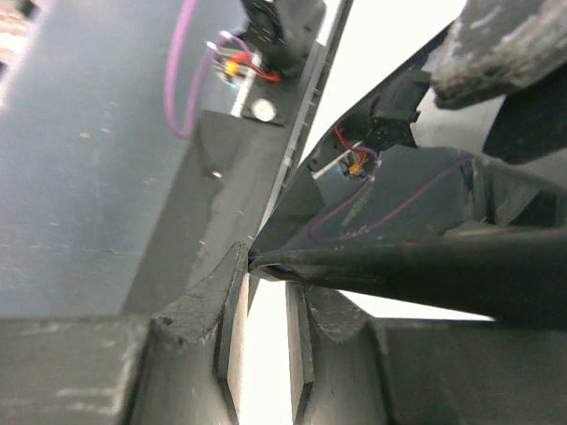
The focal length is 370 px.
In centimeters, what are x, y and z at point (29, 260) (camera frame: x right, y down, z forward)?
(-34.9, 6.6, 49.3)

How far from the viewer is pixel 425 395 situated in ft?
0.10

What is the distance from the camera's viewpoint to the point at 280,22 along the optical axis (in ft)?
1.27

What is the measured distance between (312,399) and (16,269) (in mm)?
572

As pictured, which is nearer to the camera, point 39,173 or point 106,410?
point 106,410

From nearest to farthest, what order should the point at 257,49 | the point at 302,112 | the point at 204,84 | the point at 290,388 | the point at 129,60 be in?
the point at 290,388 < the point at 257,49 < the point at 302,112 < the point at 204,84 < the point at 129,60

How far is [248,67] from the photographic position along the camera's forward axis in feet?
1.66

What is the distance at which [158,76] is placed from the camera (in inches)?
21.34

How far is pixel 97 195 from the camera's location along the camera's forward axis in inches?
19.83

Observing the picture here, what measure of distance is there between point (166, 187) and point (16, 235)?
231 mm

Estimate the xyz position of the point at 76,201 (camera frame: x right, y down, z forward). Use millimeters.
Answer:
(-290, -15, 506)

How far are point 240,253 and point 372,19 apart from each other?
49.4 cm

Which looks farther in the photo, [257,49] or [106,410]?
[257,49]

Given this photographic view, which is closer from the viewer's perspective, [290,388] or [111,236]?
[290,388]

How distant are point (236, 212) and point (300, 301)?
14.85 inches

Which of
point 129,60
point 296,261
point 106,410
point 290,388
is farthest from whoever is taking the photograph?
point 129,60

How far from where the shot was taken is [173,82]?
21.01 inches

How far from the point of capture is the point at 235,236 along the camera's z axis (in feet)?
1.49

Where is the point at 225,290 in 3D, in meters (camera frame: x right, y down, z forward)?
(-0.015, 0.021, 0.097)

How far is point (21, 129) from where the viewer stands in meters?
0.56

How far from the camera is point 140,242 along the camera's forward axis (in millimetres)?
474

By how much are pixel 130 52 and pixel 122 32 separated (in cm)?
4.7

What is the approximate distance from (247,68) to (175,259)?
27.6cm
